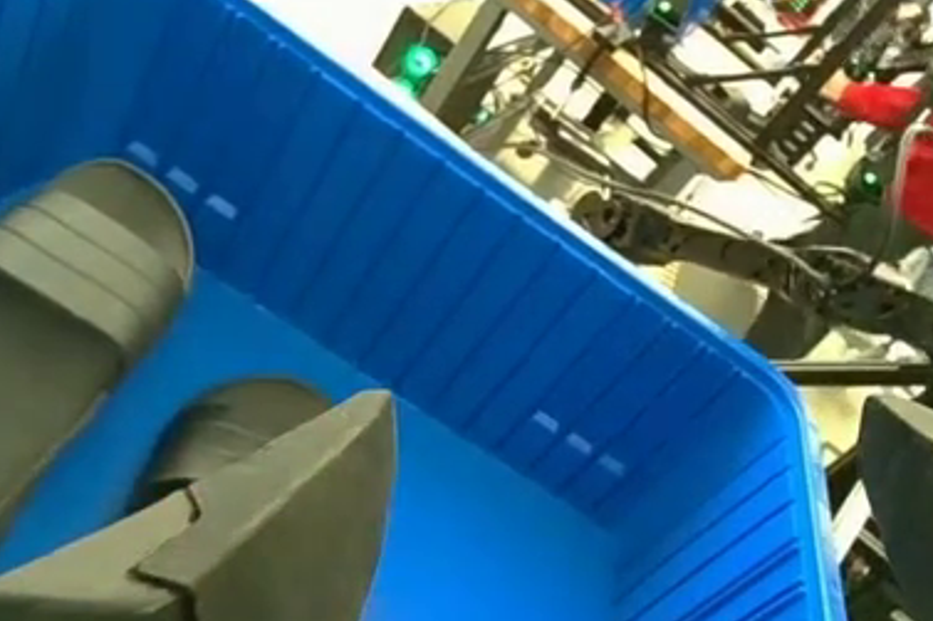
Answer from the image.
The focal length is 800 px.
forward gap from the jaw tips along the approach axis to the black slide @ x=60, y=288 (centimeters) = 25
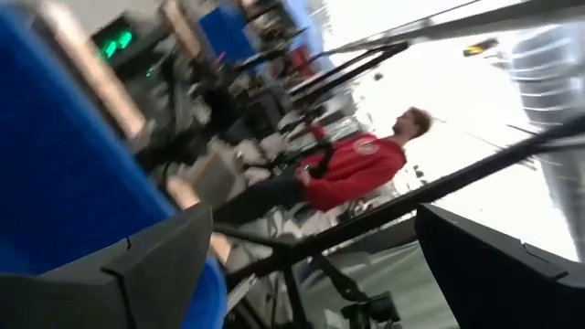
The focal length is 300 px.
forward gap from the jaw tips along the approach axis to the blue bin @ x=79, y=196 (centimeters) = 23
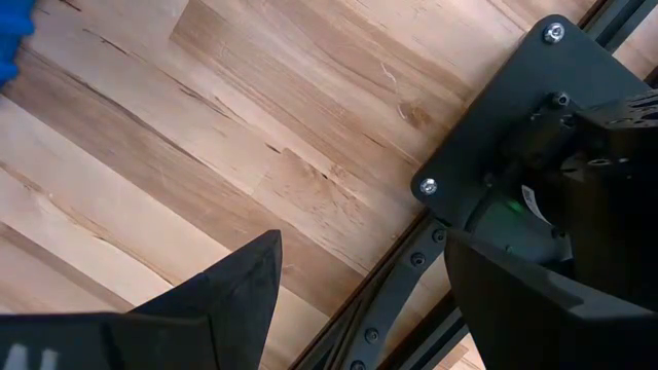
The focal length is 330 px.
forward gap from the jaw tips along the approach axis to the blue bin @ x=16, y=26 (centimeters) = 13
